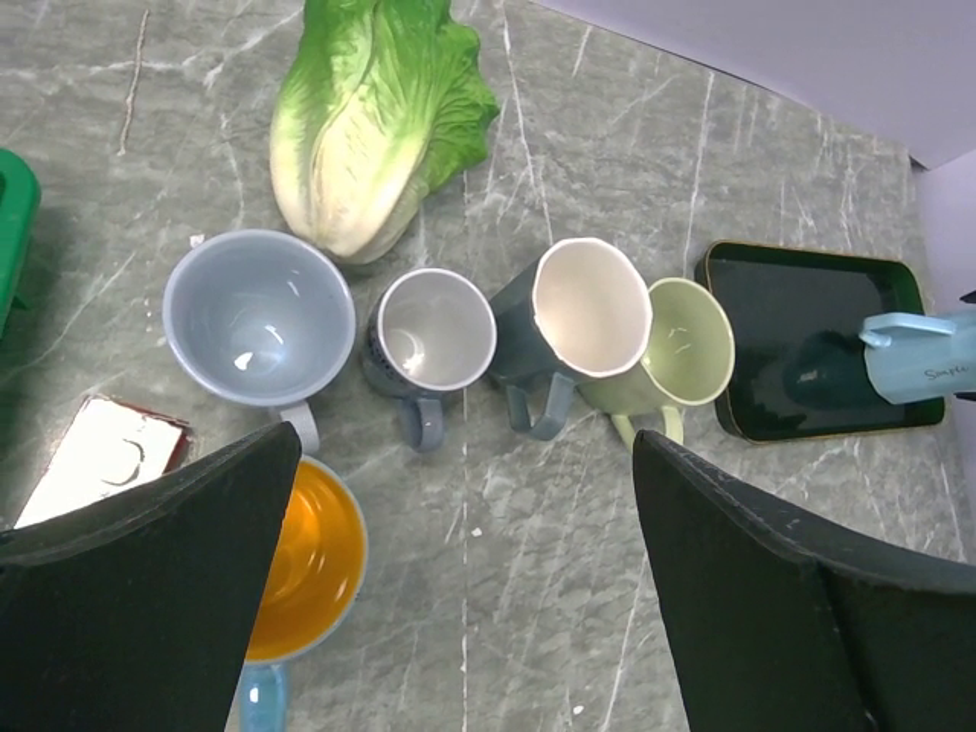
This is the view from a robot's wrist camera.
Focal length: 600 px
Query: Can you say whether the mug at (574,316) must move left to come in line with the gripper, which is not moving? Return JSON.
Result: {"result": true}
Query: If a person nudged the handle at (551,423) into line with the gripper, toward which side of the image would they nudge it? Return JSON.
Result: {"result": "left"}
